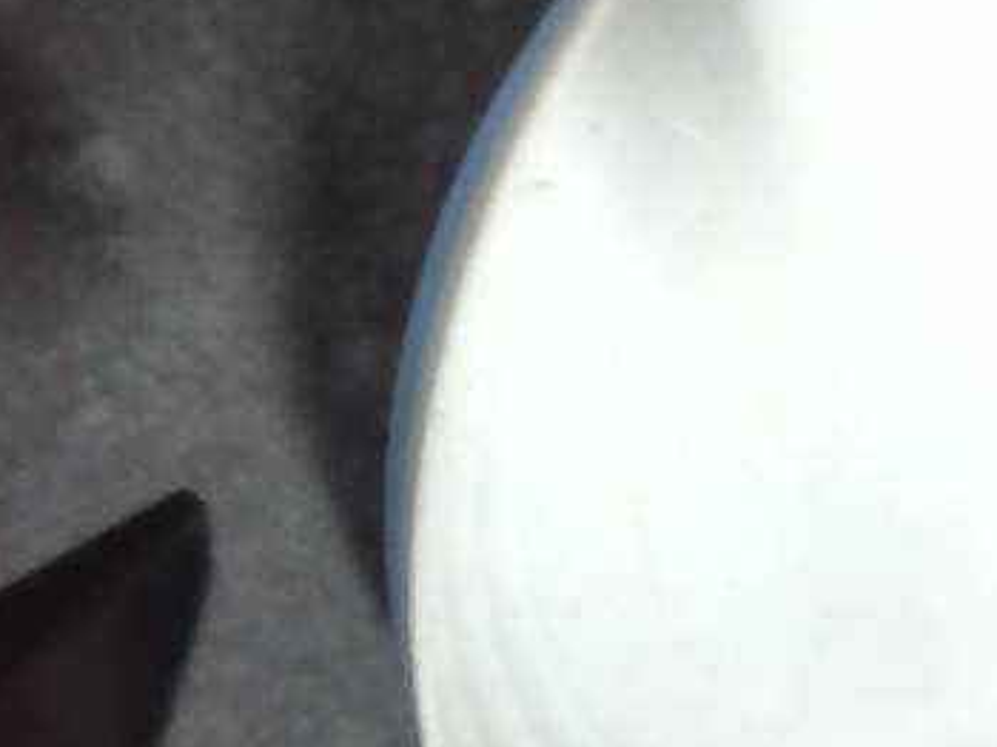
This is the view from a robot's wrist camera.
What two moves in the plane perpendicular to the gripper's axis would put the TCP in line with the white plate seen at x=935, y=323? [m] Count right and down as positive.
(0.042, 0.021)
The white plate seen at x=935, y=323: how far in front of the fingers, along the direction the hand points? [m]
0.087
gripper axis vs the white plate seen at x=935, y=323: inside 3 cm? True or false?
False.
